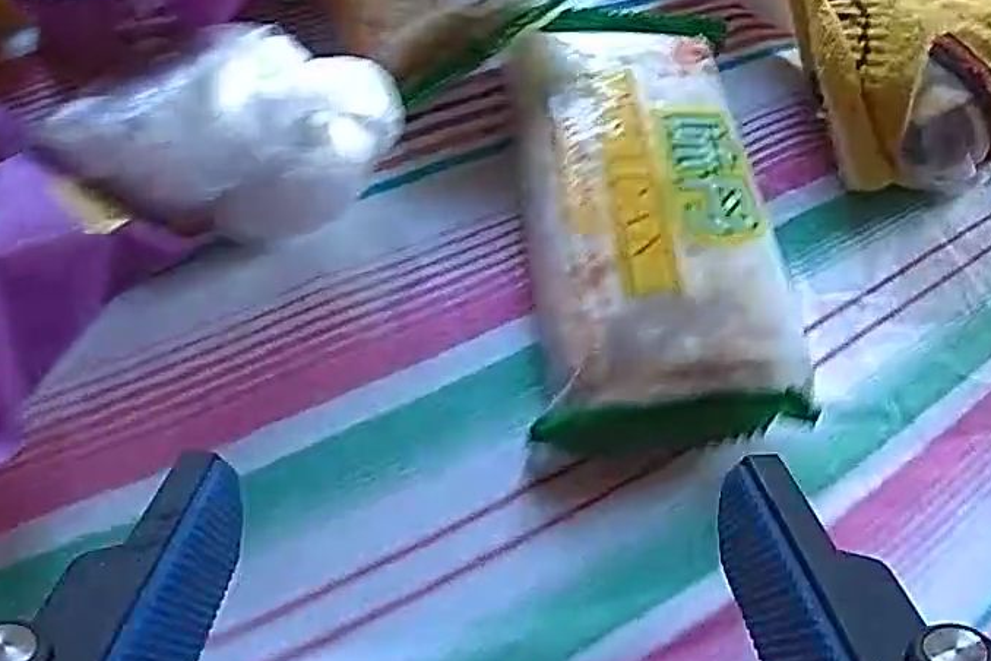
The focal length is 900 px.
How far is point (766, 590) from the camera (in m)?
0.093
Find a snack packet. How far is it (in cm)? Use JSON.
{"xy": [654, 242], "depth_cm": 17.2}
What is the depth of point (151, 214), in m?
0.150
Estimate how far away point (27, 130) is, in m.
0.150
